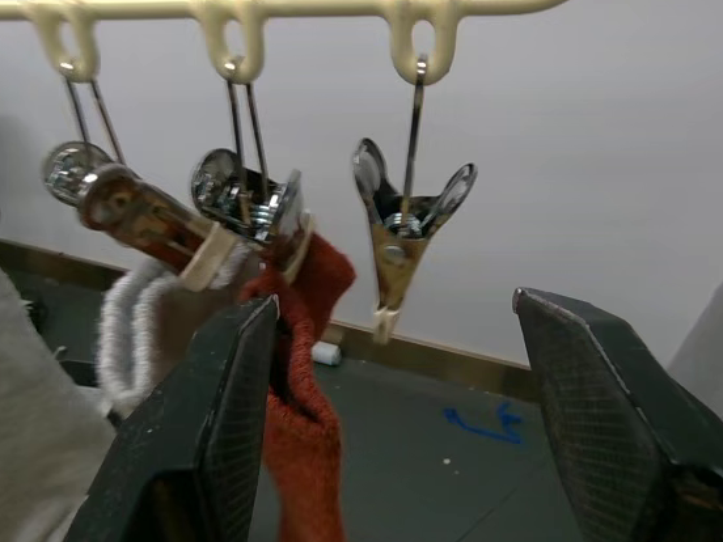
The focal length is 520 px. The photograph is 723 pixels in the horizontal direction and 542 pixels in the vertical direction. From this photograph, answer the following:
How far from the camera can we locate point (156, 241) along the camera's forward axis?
0.156 metres

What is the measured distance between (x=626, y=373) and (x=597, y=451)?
0.043 feet

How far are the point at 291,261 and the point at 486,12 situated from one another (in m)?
0.101

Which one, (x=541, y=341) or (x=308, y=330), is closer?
(x=541, y=341)

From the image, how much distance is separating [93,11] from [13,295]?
0.152 meters

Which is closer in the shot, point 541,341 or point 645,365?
point 645,365

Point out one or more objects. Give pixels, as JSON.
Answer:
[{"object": "empty clip", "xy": [402, 223]}]

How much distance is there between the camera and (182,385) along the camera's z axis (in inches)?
2.80

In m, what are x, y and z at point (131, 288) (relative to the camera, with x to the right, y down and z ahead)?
(-0.078, 0.006, 0.173)

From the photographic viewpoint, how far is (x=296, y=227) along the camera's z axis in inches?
7.12

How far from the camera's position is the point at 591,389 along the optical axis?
77 millimetres

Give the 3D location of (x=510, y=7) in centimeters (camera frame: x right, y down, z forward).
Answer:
(4.3, -7.7, 14.6)

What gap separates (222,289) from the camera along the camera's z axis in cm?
17.7

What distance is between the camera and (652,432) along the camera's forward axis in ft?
0.210

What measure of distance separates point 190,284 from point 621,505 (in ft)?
0.435

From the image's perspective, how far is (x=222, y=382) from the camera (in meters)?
0.071

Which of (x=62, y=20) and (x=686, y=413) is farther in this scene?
(x=62, y=20)

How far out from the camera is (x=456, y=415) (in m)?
1.051
